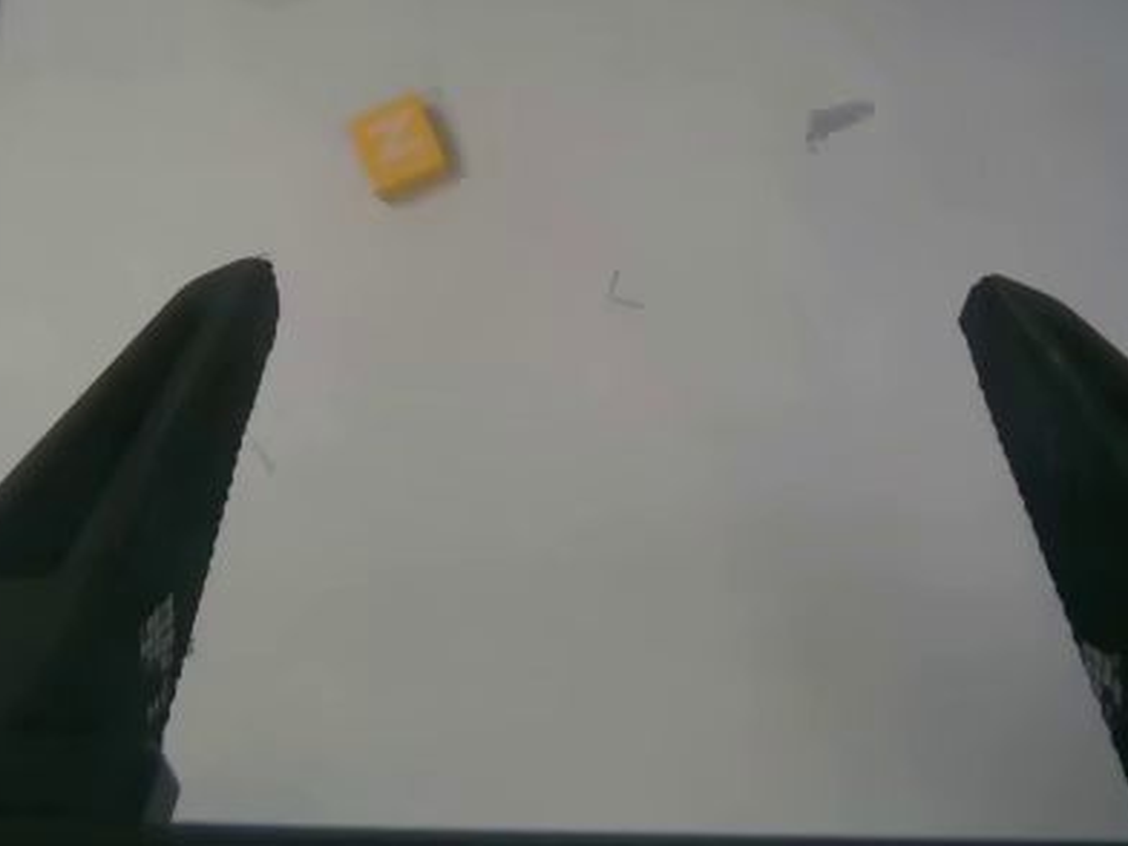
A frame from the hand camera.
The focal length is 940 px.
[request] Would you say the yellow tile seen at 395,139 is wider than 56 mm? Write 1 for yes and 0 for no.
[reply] 0
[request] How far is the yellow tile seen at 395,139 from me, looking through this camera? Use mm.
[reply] around 344 mm
